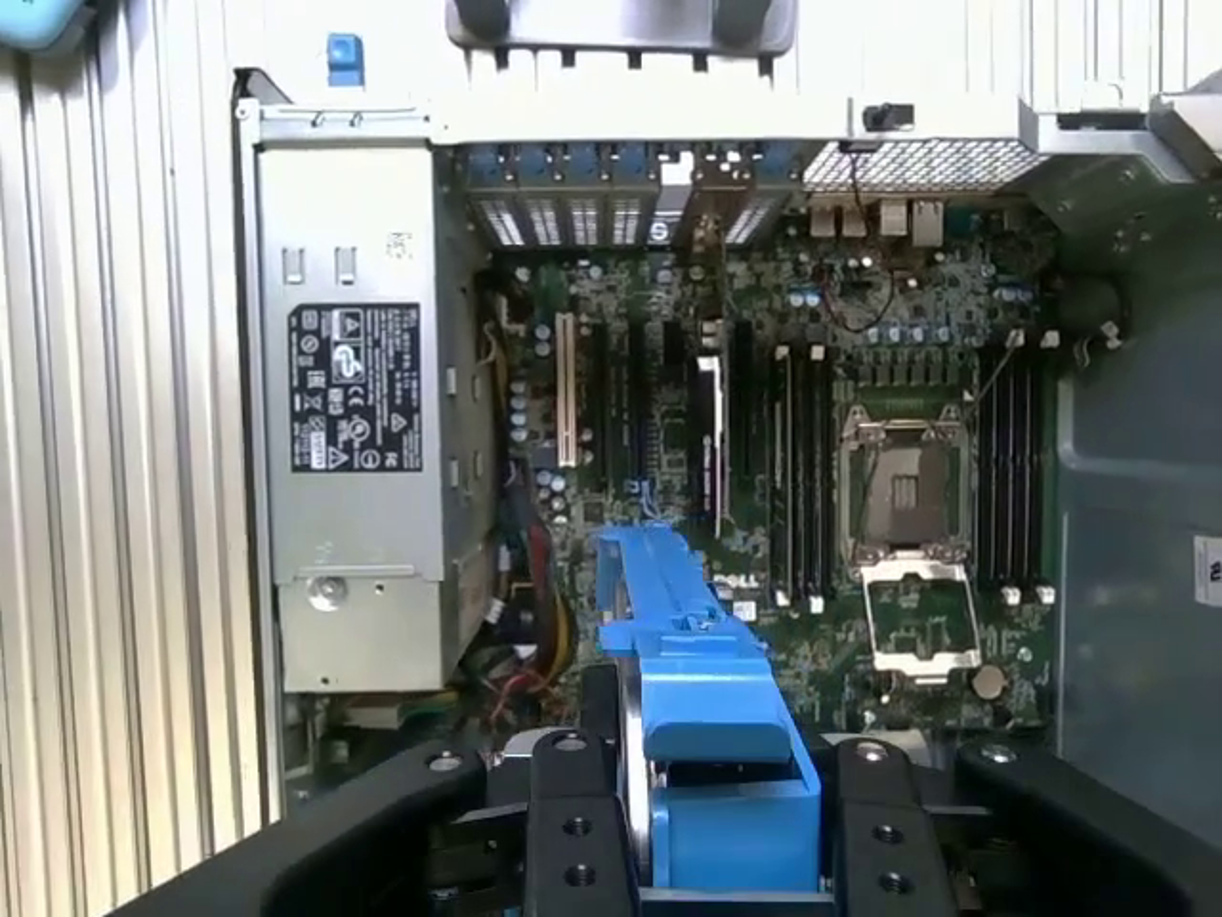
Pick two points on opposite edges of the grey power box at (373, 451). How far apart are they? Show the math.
Actual size ≈ 21.0 cm
Endpoints: (362, 143), (383, 691)
Apparent size = √((383 − 362)² + (691 − 143)²) = 548 px
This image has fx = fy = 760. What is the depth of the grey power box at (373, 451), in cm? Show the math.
Distance = focal length × actual size / apparent size = 760 × 21.0 / 548 = 29.1 cm
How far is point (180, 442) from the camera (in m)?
0.466
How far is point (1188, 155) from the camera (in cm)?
29.8
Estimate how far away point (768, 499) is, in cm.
44.4
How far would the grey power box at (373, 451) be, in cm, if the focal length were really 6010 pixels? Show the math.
Distance = focal length × actual size / apparent size = 6010 × 21.0 / 548 = 230.3 cm
